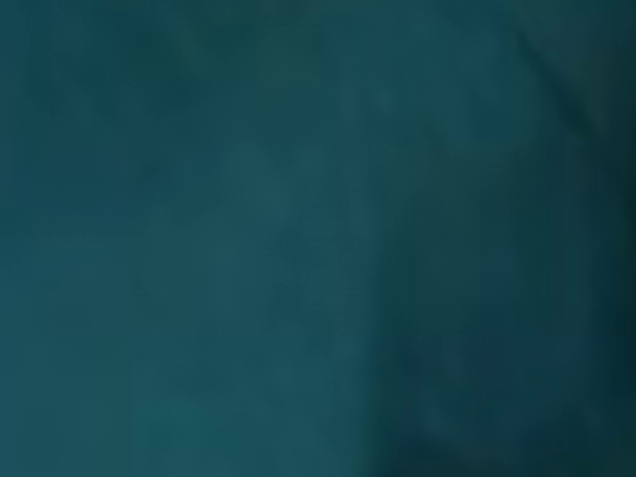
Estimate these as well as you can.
Need depth of pixel (398, 181) from the camera. I need it in millimetres. Roughly is fine.
=> 154 millimeters
Estimate the distance between the camera and pixel (384, 95). I need it in millimetres. Roughly is fine.
=> 152 millimeters
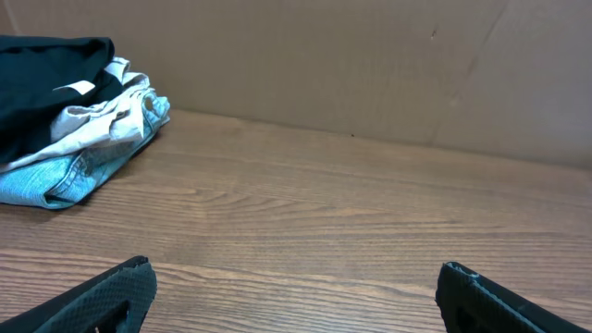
Need depth of pixel (542, 124) from the camera. I need it in millimetres. Roughly is fine.
=> 631 millimeters
Estimate the distance between the camera and pixel (376, 314). I need it in millimetres. Roughly is fine.
=> 280 millimeters
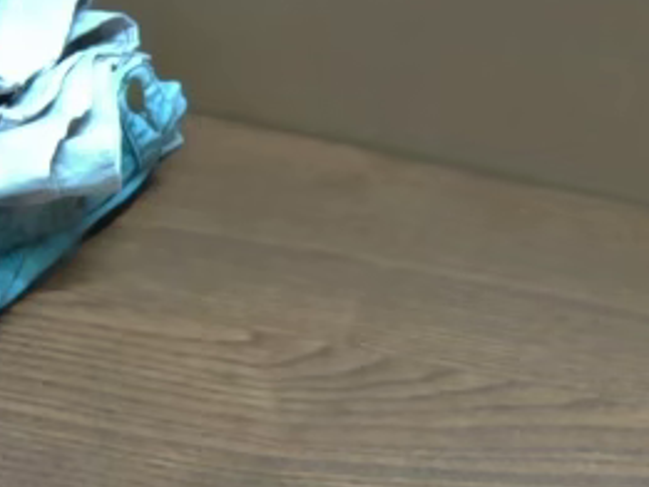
Need depth of pixel (207, 26) from the camera. I need it in millimetres. Roughly is fine.
=> 596 millimeters
Estimate the distance between the camera and pixel (247, 127). I need it in millimetres. Roughly is fine.
=> 626 millimeters
